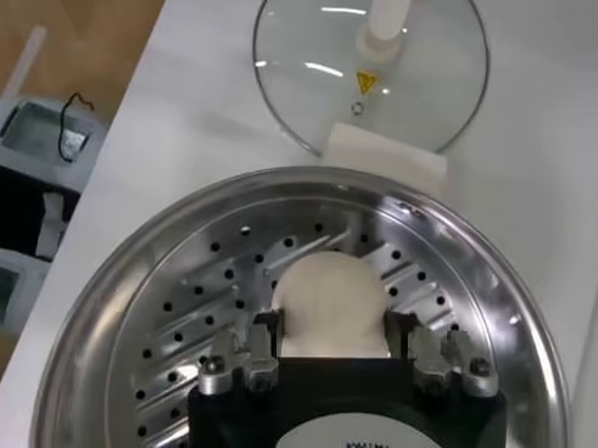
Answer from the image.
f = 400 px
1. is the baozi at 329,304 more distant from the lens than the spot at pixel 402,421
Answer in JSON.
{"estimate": true}
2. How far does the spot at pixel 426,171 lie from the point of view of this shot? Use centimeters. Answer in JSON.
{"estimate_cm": 25.2}
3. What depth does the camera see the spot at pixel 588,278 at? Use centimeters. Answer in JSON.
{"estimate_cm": 44.6}
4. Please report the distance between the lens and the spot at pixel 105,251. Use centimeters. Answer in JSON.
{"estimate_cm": 44.4}
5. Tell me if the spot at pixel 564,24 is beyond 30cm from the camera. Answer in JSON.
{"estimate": true}
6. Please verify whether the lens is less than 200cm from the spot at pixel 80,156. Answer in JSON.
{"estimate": true}
